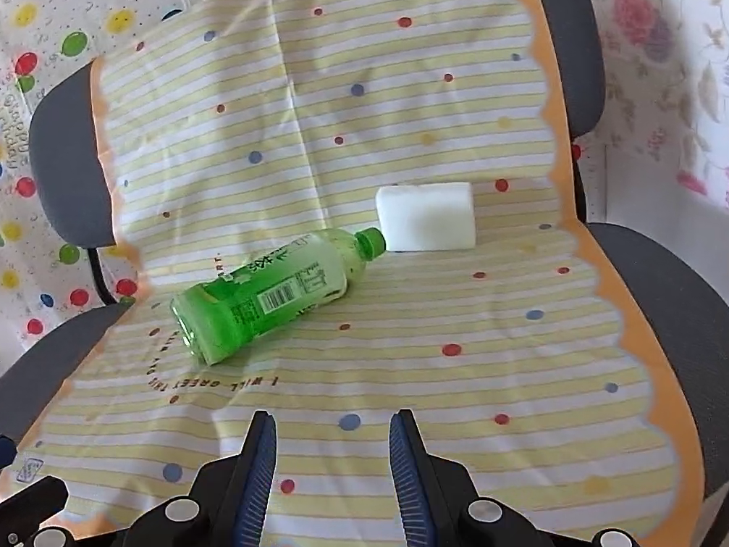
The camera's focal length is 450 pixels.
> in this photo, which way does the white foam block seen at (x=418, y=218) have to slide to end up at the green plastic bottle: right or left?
left
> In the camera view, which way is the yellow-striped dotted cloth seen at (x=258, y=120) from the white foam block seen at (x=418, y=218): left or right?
left
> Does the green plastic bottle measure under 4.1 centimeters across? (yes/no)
no
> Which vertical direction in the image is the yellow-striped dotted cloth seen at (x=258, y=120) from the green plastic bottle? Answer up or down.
up
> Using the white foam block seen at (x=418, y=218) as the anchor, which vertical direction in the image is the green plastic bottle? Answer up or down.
down
